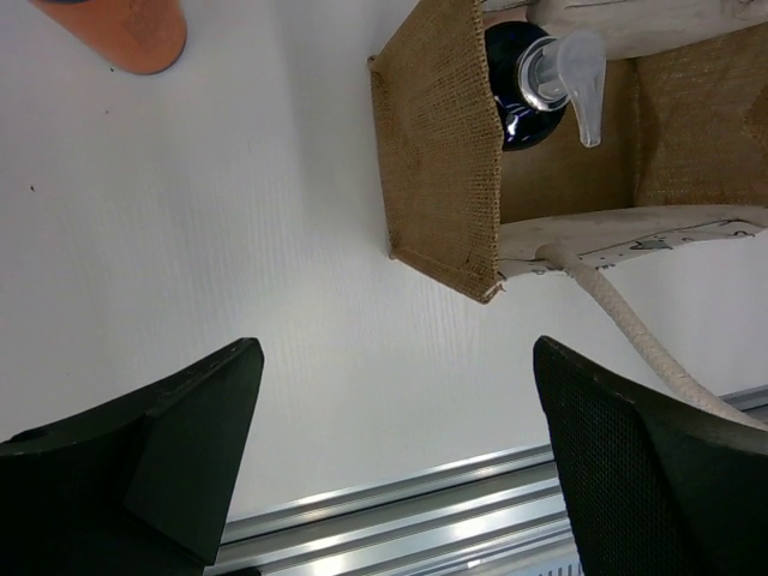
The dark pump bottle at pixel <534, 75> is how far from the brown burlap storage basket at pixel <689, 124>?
176 millimetres
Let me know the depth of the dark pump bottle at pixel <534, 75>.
183 millimetres
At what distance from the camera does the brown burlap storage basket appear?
296 millimetres
